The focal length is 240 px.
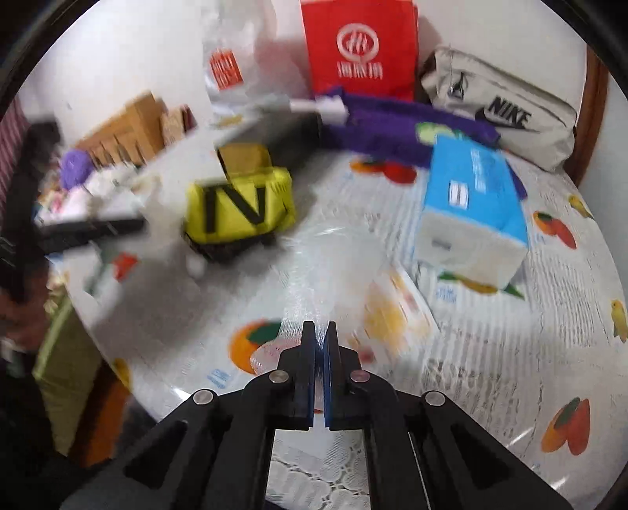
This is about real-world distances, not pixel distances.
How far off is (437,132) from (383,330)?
0.29 meters

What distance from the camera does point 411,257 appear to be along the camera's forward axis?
7.49 inches

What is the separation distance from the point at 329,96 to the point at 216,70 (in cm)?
27.4

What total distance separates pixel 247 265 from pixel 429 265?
0.15m

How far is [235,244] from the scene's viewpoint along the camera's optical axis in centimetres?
20.3

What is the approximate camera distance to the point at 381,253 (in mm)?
194

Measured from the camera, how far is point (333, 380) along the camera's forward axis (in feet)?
0.26

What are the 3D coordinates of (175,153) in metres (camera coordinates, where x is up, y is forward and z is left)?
(0.236, 0.399, 0.301)

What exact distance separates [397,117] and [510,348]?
42.7cm

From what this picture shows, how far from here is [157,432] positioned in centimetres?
4.5

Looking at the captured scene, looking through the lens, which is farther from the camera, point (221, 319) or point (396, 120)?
point (396, 120)

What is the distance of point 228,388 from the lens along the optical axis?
0.450 feet

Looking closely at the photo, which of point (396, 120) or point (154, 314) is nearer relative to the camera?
point (154, 314)

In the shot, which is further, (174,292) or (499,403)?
(174,292)

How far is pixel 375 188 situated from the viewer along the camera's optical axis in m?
0.25

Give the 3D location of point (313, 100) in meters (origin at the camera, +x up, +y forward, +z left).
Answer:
(0.407, 0.490, 0.015)

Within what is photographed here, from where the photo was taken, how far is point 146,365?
0.479 ft

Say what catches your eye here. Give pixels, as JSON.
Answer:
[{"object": "clear plastic bag", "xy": [334, 267]}]
